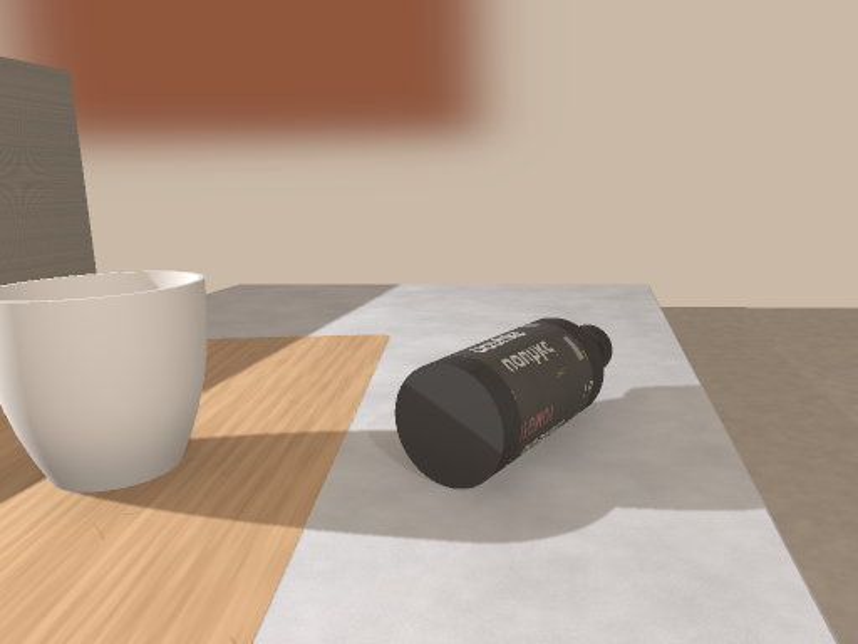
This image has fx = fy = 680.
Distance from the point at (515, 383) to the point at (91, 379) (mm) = 177 mm
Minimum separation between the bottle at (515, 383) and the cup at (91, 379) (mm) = 96 mm
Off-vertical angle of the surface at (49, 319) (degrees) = 1°
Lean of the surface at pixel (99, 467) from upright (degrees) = 22°
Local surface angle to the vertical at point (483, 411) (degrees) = 0°
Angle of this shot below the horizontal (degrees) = 11°
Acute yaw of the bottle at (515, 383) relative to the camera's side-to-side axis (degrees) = 55°
